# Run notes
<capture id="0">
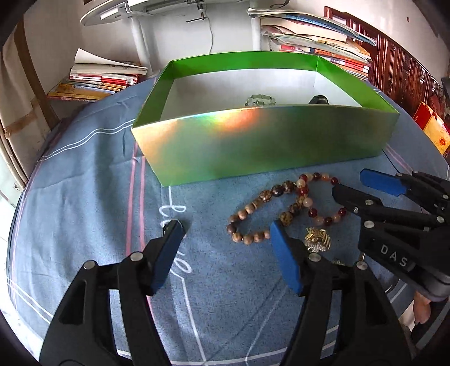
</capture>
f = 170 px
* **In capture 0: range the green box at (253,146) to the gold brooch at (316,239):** 87 millimetres.
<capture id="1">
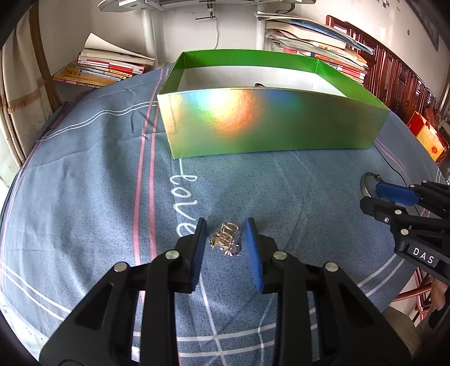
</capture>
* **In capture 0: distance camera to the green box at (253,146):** 135 millimetres.
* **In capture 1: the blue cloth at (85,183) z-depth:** 155 millimetres.
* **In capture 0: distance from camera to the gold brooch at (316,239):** 108 millimetres.
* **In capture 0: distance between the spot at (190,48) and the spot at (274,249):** 599 millimetres.
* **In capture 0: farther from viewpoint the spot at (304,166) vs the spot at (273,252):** The spot at (304,166).
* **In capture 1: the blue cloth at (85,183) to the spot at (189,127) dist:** 144 millimetres.
